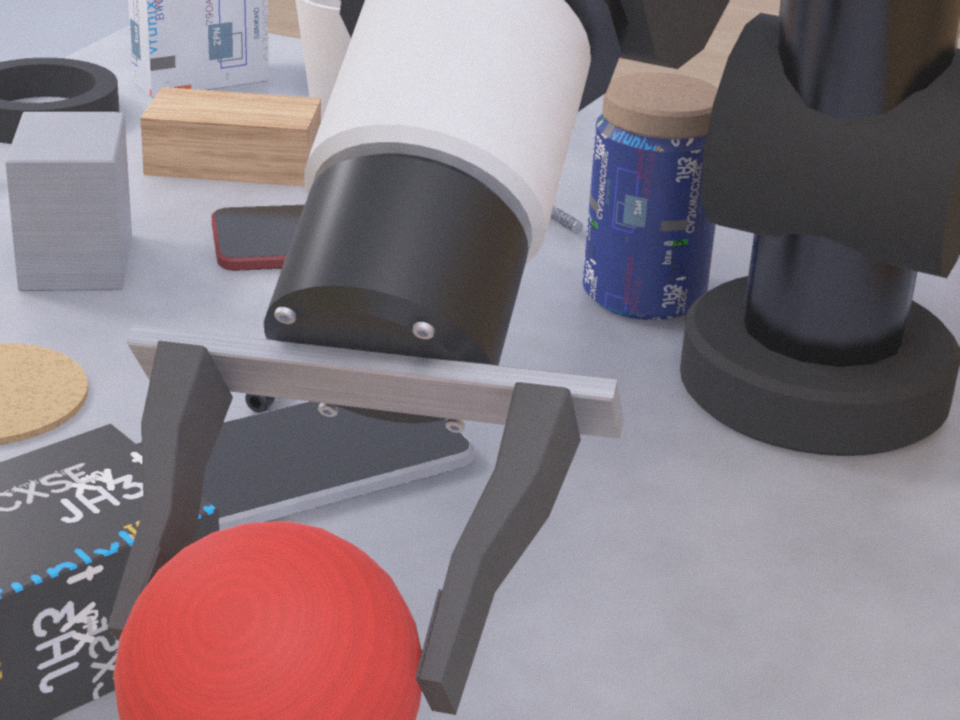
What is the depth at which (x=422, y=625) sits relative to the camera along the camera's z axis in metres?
0.664

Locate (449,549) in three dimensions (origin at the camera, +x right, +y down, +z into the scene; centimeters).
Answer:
(-1.3, 8.1, 71.0)

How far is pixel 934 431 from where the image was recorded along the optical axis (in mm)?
807

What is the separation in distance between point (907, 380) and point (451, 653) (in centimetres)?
48.7

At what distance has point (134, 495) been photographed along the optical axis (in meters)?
0.624

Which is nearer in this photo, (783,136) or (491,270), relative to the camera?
(491,270)

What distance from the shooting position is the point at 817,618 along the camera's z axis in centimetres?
68.0

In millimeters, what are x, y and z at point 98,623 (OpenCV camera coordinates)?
(-138, 95, 602)

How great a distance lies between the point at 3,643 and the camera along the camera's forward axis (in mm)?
576

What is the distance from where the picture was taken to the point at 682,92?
34.36 inches

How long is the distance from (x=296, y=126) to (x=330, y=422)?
1.005 feet

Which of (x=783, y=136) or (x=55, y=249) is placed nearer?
(x=783, y=136)

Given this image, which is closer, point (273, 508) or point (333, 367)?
point (333, 367)

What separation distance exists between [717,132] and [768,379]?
4.68 inches

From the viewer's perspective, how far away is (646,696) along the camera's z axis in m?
0.632

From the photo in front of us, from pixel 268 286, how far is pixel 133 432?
16.5cm

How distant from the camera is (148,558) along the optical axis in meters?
0.374
